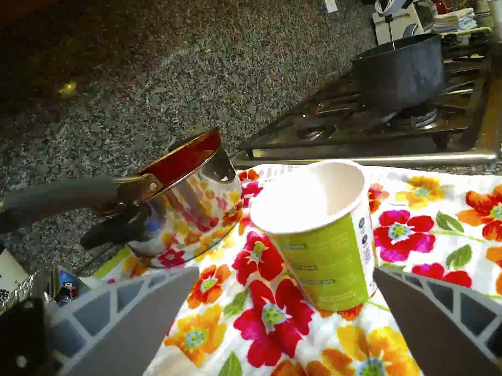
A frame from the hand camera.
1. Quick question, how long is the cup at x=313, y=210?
114 mm.
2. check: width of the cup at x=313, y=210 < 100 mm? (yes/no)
Yes.
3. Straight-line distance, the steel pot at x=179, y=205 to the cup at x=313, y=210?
169 mm.
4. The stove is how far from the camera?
318 mm.
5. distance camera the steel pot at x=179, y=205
311 mm.
